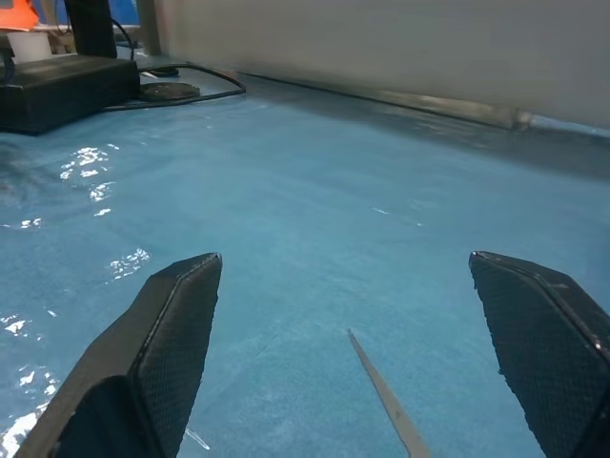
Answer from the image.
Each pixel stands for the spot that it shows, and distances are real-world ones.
Prompt: I'd like to know the distance between pixel (523, 319) and pixel (516, 270).
Response: ~0.01 m.

Prompt: Please determine how far apart pixel (34, 105) and the blue-covered counter @ (315, 220) are.
Response: ~0.33 m.

Prompt: Work out which of pixel (298, 273) and the blue-covered counter @ (315, 220) is closer to the camera.
Response: Pixel (298, 273).

